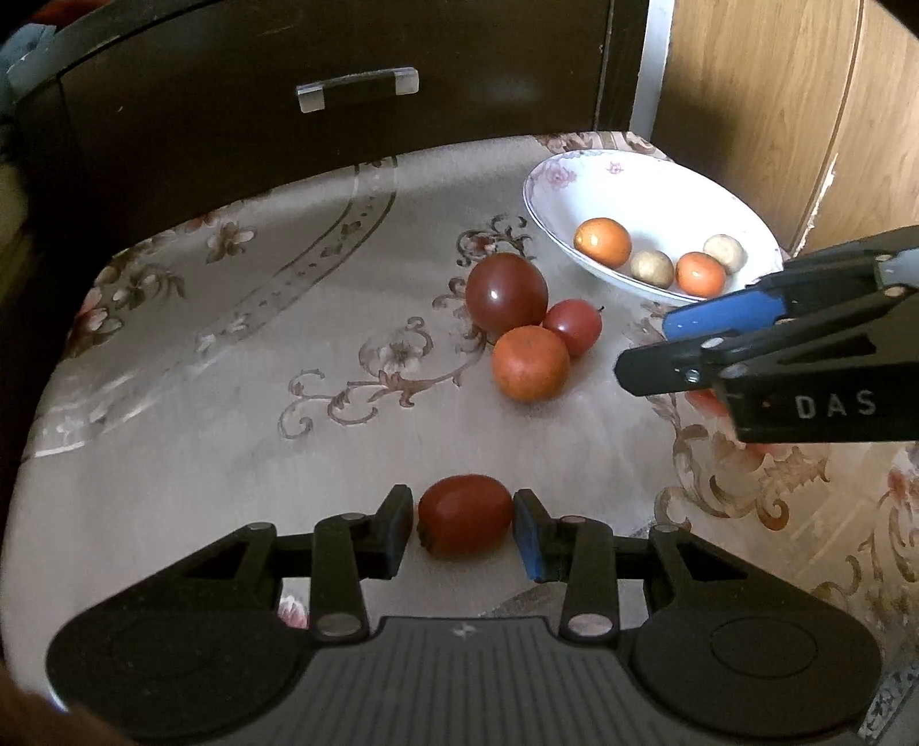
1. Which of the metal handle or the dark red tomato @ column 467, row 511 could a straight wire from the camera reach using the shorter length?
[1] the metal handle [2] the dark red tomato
[2] the dark red tomato
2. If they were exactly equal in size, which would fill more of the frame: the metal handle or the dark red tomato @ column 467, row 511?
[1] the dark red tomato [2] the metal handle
[1] the dark red tomato
